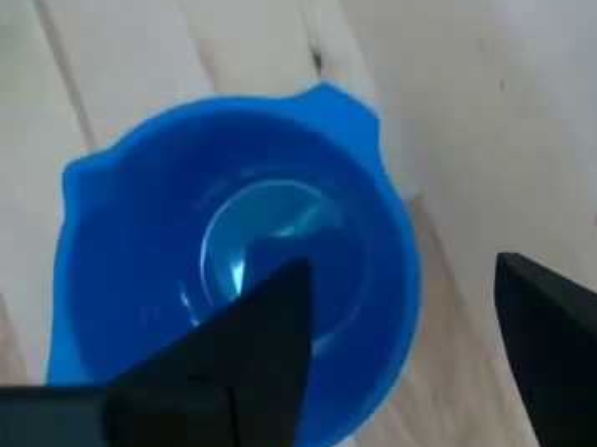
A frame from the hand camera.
Q1. gripper pushed 30 mm where it points... still short of the blue measuring cup at (x=231, y=255)?
A1. yes

Q2. Sideways move to line up with the blue measuring cup at (x=231, y=255), please. [mm] No need to be exact.
A2. 46 mm left

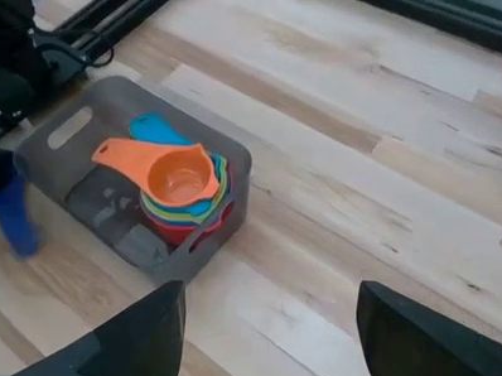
Q3. gripper pushed 700 mm where it points... still short of the light blue cup at (x=154, y=129)?
A3. no

Q4. Sideways move to line up with the light blue cup at (x=154, y=129), please. [mm] No need to be exact.
A4. 91 mm left

